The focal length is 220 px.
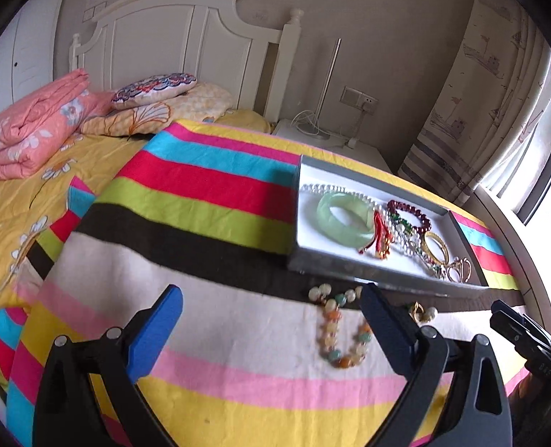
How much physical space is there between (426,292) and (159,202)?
1.009 ft

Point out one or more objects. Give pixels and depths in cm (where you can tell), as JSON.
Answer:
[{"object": "folded pink quilt", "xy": [35, 122]}, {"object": "white headboard", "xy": [186, 53], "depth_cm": 77.4}, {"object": "striped blanket", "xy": [200, 190], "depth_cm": 24.1}, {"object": "pastel bead bracelet", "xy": [339, 333]}]

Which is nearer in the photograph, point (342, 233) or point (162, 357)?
point (162, 357)

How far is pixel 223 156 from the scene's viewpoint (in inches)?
12.03

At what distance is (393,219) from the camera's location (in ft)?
0.867

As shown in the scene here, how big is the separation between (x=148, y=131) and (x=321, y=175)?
630 mm

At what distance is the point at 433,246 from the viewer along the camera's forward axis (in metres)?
0.265

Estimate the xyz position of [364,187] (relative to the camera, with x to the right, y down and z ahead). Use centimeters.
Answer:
(13.3, -5.4, 30.8)

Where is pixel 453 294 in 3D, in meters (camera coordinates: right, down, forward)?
(0.220, 0.087, 0.196)

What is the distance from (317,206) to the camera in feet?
0.851

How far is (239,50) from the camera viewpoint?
0.763m

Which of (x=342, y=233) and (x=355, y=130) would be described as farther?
(x=355, y=130)

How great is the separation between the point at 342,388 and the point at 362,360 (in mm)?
29

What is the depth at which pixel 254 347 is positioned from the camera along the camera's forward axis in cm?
13.5

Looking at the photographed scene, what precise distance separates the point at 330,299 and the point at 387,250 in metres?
0.104

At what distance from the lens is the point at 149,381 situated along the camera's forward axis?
97 millimetres

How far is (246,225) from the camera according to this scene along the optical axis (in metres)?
0.218

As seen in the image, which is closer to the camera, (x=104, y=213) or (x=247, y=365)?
(x=247, y=365)
